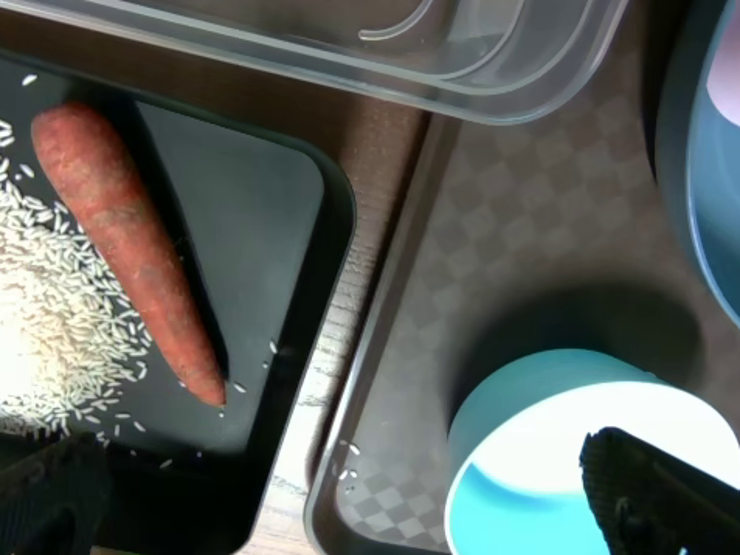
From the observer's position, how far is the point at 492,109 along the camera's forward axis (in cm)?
9.8

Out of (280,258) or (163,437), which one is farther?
(163,437)

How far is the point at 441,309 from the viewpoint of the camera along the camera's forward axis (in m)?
0.220

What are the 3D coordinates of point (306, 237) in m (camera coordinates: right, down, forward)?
(-0.026, -0.016, 0.203)

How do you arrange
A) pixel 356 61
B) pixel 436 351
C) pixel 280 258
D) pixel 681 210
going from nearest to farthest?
pixel 356 61 → pixel 681 210 → pixel 280 258 → pixel 436 351

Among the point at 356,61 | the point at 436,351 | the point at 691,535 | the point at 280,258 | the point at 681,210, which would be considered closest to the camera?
the point at 691,535

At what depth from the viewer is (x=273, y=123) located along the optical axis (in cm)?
18.6

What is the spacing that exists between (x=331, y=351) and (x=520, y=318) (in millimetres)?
85

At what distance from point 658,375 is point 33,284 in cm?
28.1

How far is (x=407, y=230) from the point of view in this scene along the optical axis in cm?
20.5

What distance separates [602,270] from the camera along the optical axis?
8.66 inches

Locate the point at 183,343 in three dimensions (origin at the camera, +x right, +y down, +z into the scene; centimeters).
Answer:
(-7.4, 2.6, 19.5)

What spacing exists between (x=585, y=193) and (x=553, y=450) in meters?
0.128

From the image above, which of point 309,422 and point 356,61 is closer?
point 356,61

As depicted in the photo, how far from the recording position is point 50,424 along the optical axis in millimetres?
225

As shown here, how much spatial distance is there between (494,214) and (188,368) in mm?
138

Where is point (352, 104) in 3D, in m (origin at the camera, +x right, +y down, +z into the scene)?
(-0.007, -0.064, 0.186)

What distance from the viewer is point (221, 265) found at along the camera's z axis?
0.670ft

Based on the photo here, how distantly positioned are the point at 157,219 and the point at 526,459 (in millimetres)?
205

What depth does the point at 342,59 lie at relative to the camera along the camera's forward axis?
93 millimetres

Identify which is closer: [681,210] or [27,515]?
[27,515]

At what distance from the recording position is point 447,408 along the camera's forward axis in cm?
24.0

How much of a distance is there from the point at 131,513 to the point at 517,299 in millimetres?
196
